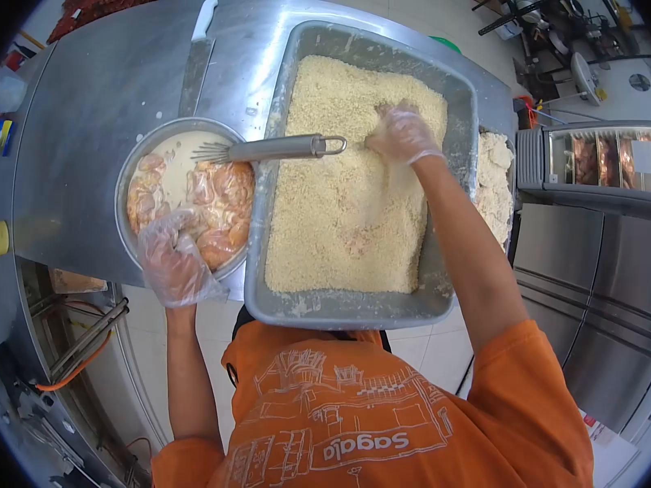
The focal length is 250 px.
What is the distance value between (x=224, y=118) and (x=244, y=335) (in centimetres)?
43.7

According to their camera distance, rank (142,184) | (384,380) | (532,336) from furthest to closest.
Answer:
(142,184)
(384,380)
(532,336)

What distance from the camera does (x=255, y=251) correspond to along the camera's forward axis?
30.3 cm

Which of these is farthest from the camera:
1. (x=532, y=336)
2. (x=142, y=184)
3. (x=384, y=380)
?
(x=142, y=184)

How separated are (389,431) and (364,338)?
0.29 metres

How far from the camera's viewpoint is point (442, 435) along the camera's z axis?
14.7 centimetres

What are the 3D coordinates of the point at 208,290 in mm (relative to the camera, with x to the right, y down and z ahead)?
(-147, 57, 285)

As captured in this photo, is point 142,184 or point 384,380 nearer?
point 384,380

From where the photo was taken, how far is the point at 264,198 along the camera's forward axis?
0.968ft

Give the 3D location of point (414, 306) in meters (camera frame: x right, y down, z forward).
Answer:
(0.154, 0.108, 0.404)

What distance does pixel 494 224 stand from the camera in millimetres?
510

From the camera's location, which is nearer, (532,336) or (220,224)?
(532,336)

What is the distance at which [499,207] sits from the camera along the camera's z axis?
0.50 meters

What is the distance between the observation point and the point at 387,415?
18.8 centimetres

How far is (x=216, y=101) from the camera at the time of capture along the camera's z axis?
38.5 cm

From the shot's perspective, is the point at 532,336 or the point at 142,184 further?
the point at 142,184

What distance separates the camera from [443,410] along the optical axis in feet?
0.57

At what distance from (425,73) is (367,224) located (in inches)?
12.06

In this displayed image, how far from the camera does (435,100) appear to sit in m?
0.39

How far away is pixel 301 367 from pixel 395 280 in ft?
0.85

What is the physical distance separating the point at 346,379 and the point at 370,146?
0.37m

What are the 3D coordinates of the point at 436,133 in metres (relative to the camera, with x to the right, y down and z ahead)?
(0.210, -0.211, 0.407)

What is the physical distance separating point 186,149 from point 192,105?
0.15 metres
